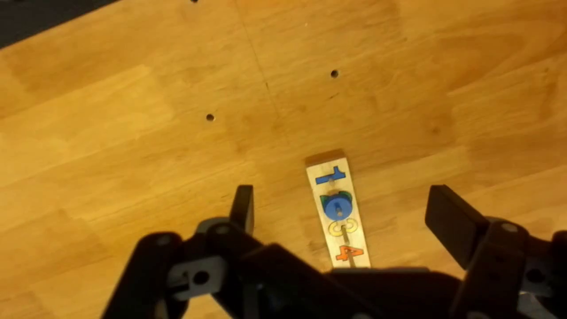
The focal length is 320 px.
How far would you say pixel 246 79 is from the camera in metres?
0.383

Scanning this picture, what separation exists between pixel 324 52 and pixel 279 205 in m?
0.208

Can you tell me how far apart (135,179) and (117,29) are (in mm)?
186

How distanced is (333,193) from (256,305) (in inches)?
13.64

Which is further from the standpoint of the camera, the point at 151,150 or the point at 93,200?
the point at 93,200

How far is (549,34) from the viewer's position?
0.368 m

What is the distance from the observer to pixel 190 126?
0.405 m

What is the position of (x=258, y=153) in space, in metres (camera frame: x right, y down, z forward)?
(-0.033, -0.010, 0.420)

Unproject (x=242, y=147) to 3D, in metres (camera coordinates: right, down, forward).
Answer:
(-0.054, -0.017, 0.416)

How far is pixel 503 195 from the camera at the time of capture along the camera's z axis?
449 mm

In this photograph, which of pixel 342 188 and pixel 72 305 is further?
pixel 72 305

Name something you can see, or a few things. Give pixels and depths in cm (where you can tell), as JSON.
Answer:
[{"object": "table", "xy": [133, 177], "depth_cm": 43.1}, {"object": "wooden stand", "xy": [335, 241], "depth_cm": 46.7}, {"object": "blue ring", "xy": [332, 208]}, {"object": "pale stand", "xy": [322, 189], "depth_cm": 43.3}]

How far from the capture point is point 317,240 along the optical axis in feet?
1.558

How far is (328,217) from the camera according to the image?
44.2 cm

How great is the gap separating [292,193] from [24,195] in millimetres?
361

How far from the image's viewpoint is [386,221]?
1.519ft

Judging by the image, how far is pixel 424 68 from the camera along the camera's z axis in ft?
1.248
